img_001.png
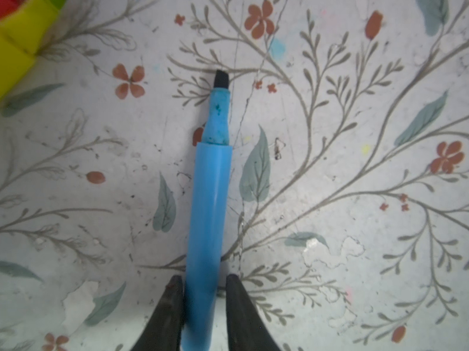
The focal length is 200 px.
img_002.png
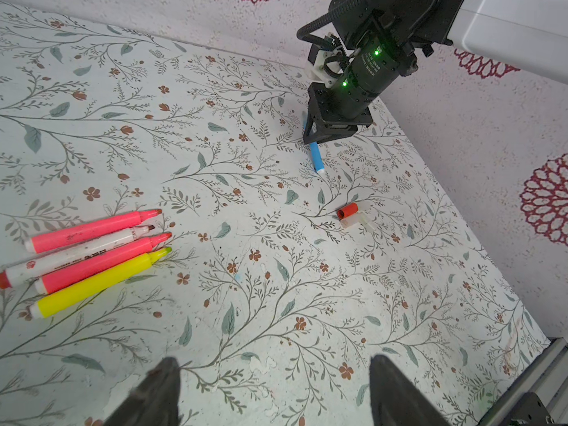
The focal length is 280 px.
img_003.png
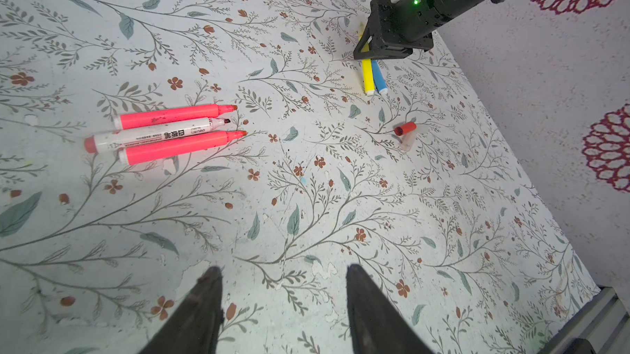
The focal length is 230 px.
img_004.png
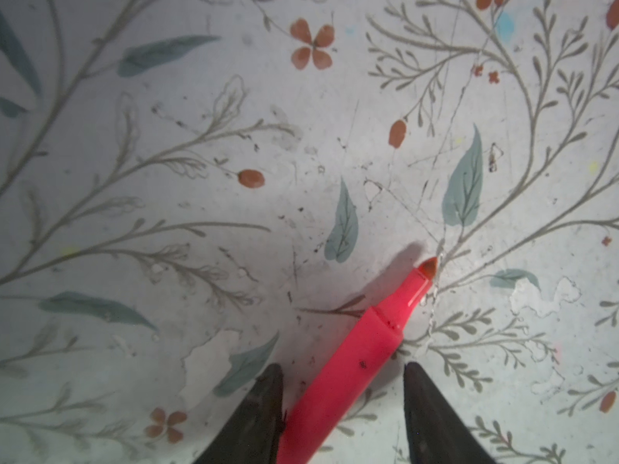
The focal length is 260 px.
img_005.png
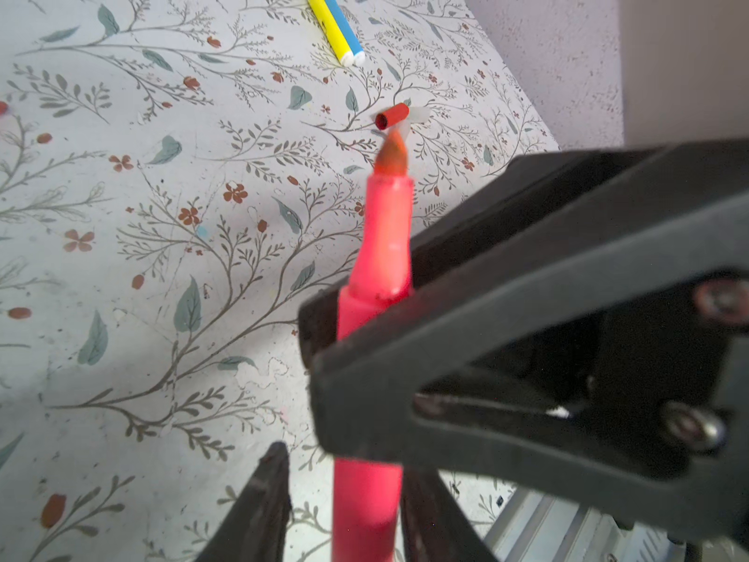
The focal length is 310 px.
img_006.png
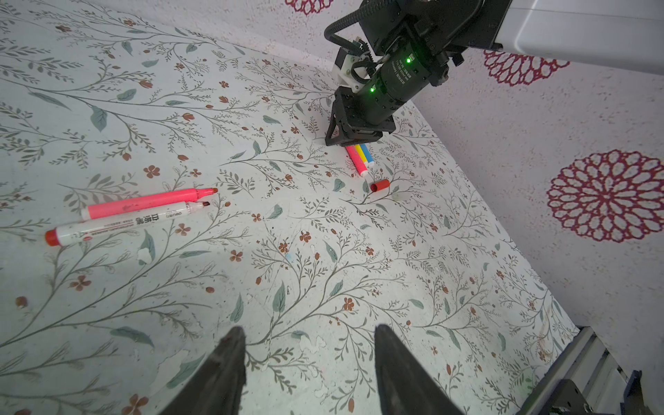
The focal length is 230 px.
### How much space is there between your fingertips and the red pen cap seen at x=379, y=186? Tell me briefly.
Something like 36.0 centimeters.

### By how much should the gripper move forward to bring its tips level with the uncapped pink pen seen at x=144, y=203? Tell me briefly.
Estimated 15.6 centimeters.

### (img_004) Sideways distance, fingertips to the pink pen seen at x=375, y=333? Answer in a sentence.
It's 1.0 centimeters to the right.

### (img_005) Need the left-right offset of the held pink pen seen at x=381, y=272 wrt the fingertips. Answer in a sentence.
It comes to 0.7 centimeters to the right.

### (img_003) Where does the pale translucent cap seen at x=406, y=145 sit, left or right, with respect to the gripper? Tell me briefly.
Looks like right.

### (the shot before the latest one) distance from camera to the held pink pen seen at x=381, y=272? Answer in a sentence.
Its depth is about 5.8 centimeters.

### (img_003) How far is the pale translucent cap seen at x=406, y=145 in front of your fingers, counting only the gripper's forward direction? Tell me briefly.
28.0 centimeters or so.

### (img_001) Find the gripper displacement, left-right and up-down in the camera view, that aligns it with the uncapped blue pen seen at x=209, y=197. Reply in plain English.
0.2 centimeters to the right and 4.4 centimeters up in the gripper's frame.

